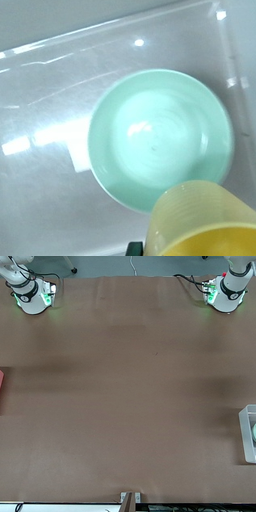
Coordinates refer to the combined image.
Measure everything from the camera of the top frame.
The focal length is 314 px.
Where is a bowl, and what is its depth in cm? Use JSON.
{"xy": [160, 139], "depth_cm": 30.9}
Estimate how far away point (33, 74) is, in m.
0.30
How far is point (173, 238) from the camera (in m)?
0.13
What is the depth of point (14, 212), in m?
0.32
